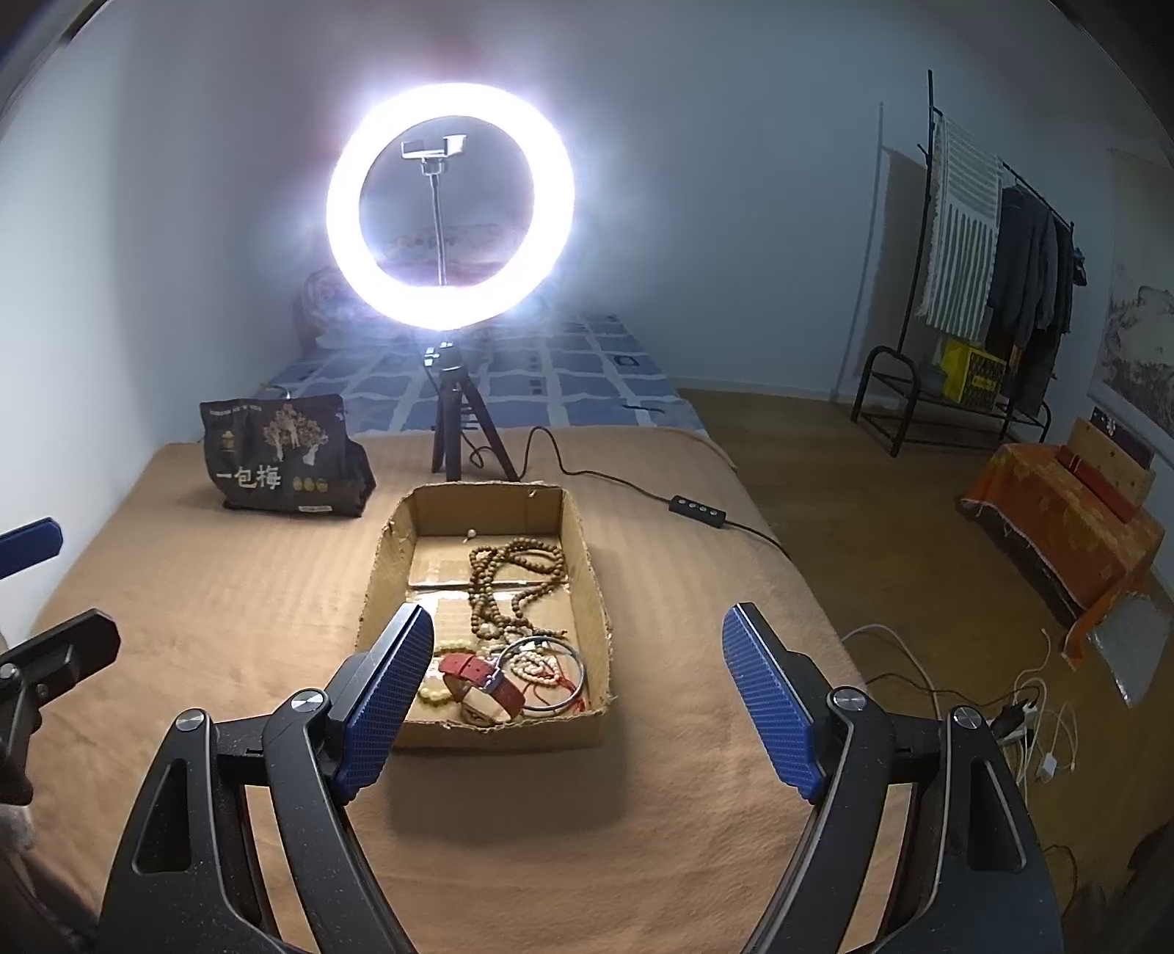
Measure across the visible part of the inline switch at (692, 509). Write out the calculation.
Actual span ≈ 7.3 cm
Edges: (668, 501), (725, 521)
Span in the image = √((725 - 668)² + (521 - 501)²) = 60 px
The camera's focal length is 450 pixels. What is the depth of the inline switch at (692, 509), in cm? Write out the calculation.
Depth = focal length × actual span / span in the image = 450 × 7.3 / 60 = 54.8 cm
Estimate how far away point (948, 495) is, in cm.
126.5
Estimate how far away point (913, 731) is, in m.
0.063
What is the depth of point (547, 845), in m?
0.222
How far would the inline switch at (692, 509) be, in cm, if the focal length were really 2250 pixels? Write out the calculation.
Depth = focal length × actual span / span in the image = 2250 × 7.3 / 60 = 273.8 cm
